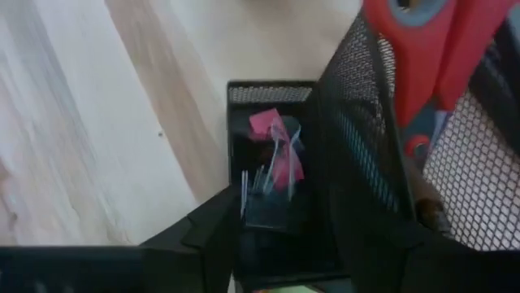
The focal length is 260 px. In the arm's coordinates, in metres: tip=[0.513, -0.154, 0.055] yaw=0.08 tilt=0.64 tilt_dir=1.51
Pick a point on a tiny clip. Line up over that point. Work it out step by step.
Tiny clip: pixel (264, 207)
Spot straight below the gripper: (268, 202)
Error right in the picture ≈ -0.003 m
Error up in the picture ≈ -0.003 m
Picture right, in the arm's axes = (cos(yaw), sin(yaw)) = (cos(0.08), sin(0.08)) = (0.997, 0.080)
Picture up, in the arm's axes = (-sin(yaw), cos(yaw)) = (-0.080, 0.997)
Move = error right × picture right + error up × picture up = -0.003 × (0.997, 0.080) + (-0.003) × (-0.080, 0.997) = (-0.003, -0.003) m
Target = tip + move = (0.513, -0.154) + (-0.003, -0.003) = (0.510, -0.157) m
Length of the move = √((-0.003)² + (-0.003)²) = 0.004 m
Lined up already (within 0.02 m)? 0.004 < 0.02, so yes
